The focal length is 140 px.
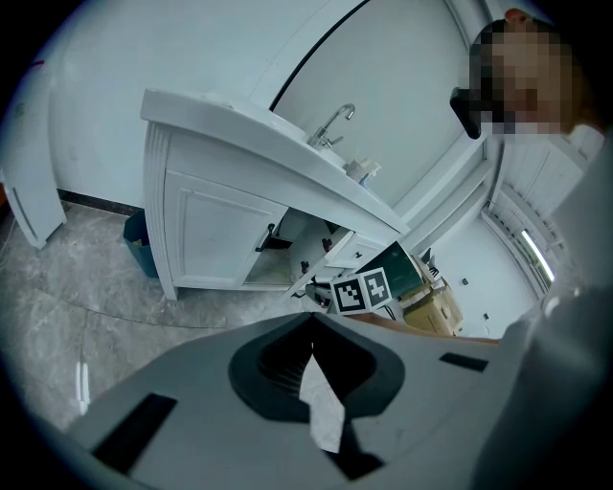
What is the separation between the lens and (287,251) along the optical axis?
2.998ft

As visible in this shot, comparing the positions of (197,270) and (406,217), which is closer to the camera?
(197,270)

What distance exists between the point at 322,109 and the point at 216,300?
1.199m

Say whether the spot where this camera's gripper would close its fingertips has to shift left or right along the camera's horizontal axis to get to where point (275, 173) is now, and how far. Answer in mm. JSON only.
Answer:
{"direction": "left", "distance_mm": 79}

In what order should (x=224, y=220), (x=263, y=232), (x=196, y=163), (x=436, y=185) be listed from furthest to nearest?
1. (x=436, y=185)
2. (x=263, y=232)
3. (x=224, y=220)
4. (x=196, y=163)

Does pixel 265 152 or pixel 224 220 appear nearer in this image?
pixel 265 152

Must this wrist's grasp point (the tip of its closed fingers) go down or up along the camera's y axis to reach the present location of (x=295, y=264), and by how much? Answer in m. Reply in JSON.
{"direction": "down", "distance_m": 0.066}

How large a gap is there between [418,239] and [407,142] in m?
1.796

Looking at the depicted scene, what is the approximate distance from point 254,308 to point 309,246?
0.476 m

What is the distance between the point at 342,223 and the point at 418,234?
242.6 cm

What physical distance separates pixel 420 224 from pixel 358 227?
2364mm

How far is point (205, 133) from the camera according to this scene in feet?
0.518

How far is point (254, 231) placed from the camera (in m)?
0.392

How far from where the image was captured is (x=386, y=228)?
1.948ft

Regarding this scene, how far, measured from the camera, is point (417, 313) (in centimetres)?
152.1

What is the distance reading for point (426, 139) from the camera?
0.925 meters

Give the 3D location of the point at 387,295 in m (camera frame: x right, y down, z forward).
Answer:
(0.140, 0.093, 0.233)

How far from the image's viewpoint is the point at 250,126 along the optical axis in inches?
6.97

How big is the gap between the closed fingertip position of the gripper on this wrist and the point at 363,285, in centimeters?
13.4

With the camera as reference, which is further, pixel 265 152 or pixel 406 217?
pixel 406 217

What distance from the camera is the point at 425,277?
1.684 m

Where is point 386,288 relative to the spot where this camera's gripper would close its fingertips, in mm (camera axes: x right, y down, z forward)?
(132, 28, 127)

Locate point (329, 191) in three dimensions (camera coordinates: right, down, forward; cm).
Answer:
(5.2, -13.4, 36.0)

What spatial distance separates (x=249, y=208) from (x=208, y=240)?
164mm

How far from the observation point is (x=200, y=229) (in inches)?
12.77

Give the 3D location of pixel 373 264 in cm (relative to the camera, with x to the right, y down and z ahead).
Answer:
(52.8, 17.5, 112.9)

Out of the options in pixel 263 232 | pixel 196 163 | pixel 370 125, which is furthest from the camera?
pixel 370 125
